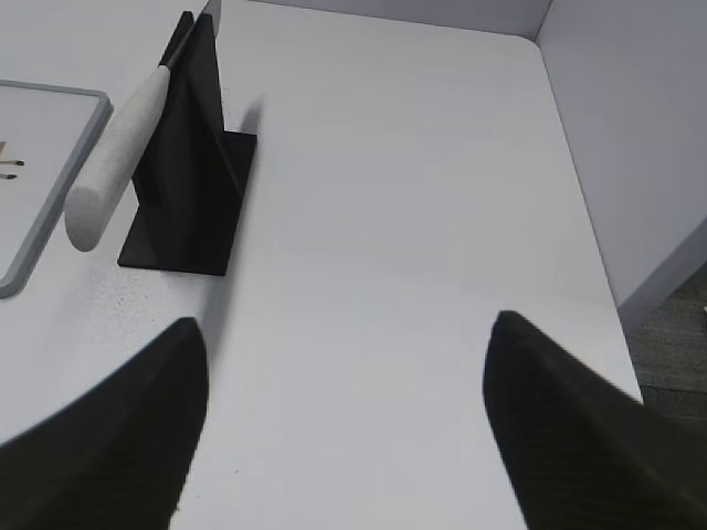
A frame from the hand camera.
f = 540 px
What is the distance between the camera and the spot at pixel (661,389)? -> Approximately 108.5 centimeters.
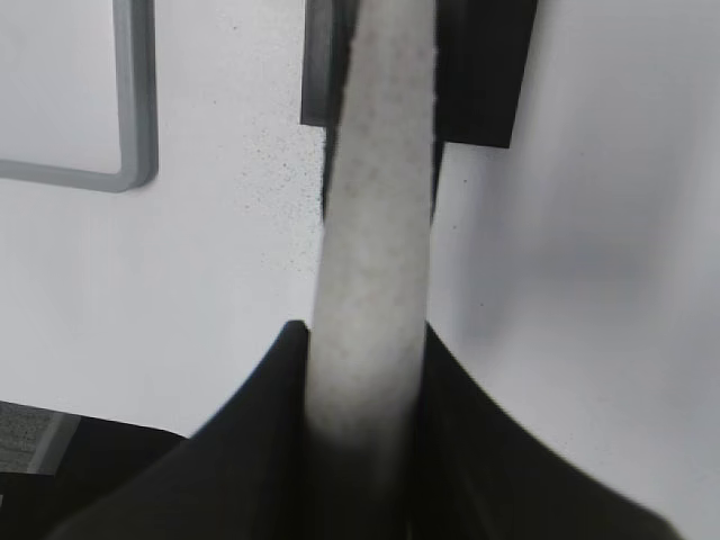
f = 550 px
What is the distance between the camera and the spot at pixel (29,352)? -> Approximately 26.5 centimeters.
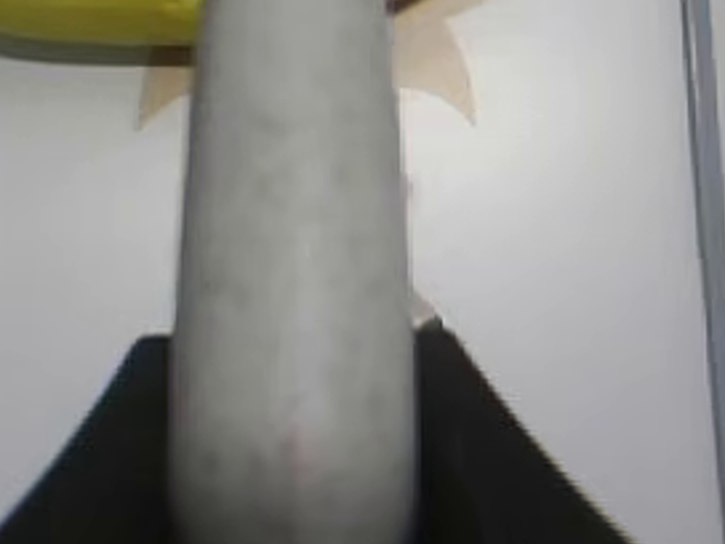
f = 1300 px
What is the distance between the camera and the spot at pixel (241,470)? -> Approximately 9.5 centimeters.
